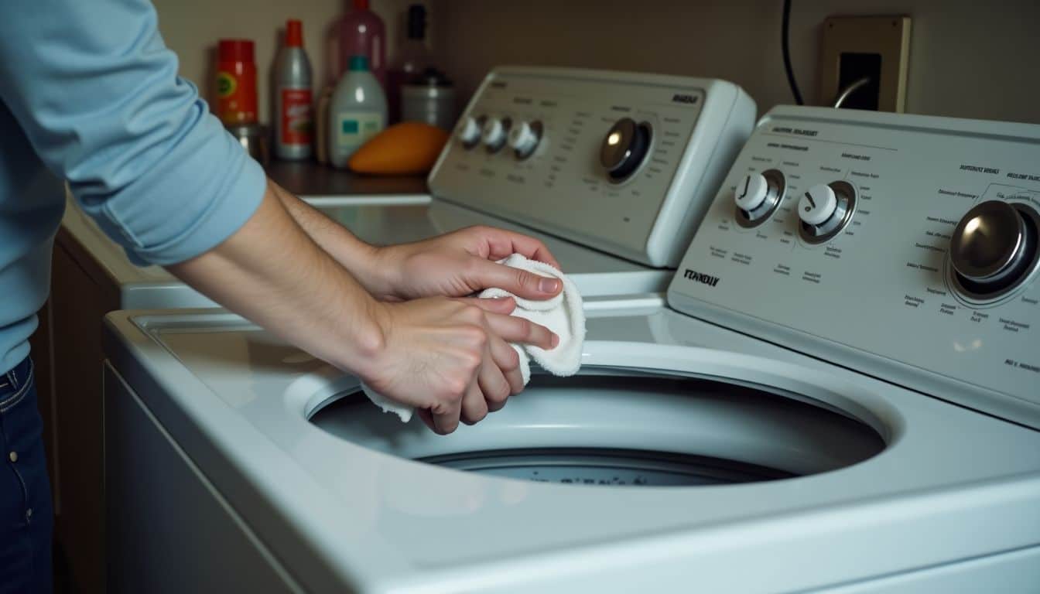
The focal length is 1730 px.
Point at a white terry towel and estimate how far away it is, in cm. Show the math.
Position in the image: (538, 312)
Endpoints: (384, 410), (579, 302)
Size in pixels = √((579 − 384)² + (410 − 302)²) = 223 px
True size ≈ 22.3 cm
Distance from the camera = focal length × true size ÷ size in pixels = 1730 × 22.3 ÷ 223 = 173.0 cm
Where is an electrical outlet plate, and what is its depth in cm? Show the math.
Position in the image: (867, 42)
Endpoints: (822, 39), (906, 69)
Size in pixels = √((906 − 822)² + (69 − 39)²) = 89 px
True size ≈ 10.4 cm
Distance from the camera = focal length × true size ÷ size in pixels = 1730 × 10.4 ÷ 89 = 202.2 cm
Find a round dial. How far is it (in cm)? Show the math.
Position in the image: (624, 148)
Endpoints: (610, 178), (635, 123)
Size in pixels = √((635 − 610)² + (178 − 123)²) = 60 px
True size ≈ 7.3 cm
Distance from the camera = focal length × true size ÷ size in pixels = 1730 × 7.3 ÷ 60 = 210.5 cm
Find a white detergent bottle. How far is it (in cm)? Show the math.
Position in the image: (354, 111)
Endpoints: (340, 168), (367, 58)
Size in pixels = √((367 − 340)² + (168 − 58)²) = 113 px
True size ≈ 18.6 cm
Distance from the camera = focal length × true size ÷ size in pixels = 1730 × 18.6 ÷ 113 = 284.8 cm
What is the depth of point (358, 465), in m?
1.462
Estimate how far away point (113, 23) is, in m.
1.414
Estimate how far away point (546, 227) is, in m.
2.185
